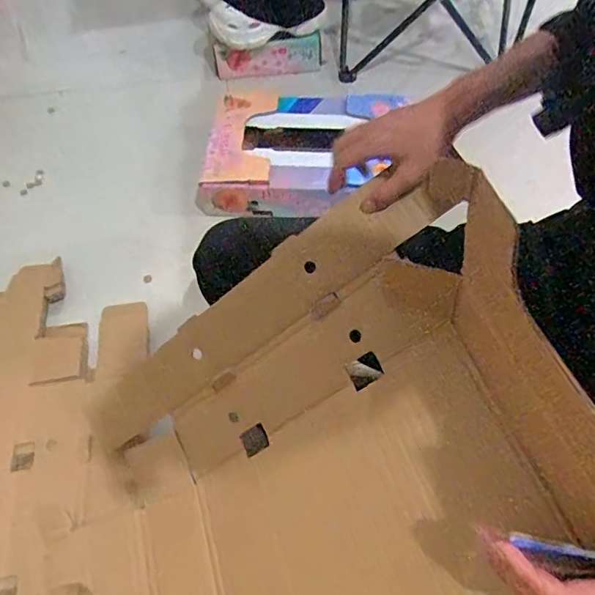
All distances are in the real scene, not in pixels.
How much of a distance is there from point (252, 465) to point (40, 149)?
819 millimetres

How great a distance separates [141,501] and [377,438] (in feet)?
1.15

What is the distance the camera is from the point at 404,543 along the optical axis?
49.1 centimetres

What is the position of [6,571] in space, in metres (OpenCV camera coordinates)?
(-0.377, 0.356, 0.645)

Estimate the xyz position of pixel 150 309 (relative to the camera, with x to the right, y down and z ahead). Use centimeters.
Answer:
(-26.0, 2.1, 87.8)

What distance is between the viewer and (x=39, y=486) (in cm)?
70.1

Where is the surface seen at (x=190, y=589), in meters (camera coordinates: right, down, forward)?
(-0.132, 0.360, 0.613)

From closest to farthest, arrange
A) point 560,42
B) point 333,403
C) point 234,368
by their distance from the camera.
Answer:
point 560,42, point 333,403, point 234,368

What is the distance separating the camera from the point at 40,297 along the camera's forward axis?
0.85m

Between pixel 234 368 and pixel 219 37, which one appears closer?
pixel 234 368

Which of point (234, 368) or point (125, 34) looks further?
point (125, 34)

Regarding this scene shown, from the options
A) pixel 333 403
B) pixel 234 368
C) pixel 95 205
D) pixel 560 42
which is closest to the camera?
pixel 560 42

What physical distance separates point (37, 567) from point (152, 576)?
0.15 meters

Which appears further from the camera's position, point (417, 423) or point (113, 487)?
point (113, 487)

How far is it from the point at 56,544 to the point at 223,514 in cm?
23.5

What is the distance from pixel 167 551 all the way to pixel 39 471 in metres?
0.23

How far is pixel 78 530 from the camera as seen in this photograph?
669 millimetres

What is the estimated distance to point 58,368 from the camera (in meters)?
0.80

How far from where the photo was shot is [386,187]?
1.775 feet

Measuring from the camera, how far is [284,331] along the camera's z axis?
608 millimetres

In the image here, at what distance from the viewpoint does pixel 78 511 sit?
680mm

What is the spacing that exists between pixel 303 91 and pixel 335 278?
797 millimetres

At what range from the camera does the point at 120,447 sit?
71.3 cm
